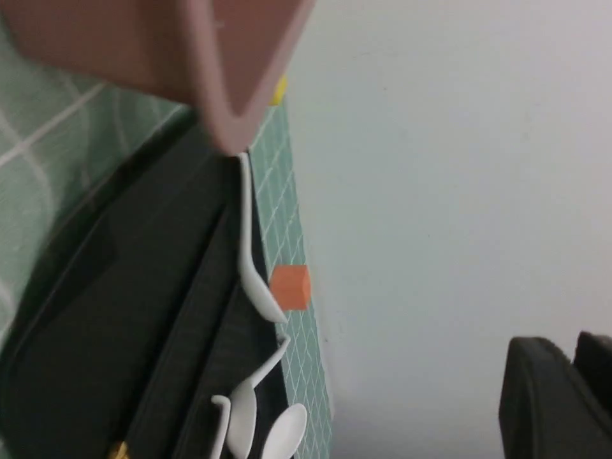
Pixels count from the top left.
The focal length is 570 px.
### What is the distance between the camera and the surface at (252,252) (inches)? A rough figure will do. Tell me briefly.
The camera sees the surface at (252,252) at a depth of 20 in.

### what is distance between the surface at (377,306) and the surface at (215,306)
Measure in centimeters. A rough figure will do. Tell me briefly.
The estimated distance from the surface at (215,306) to the surface at (377,306) is 39 cm.

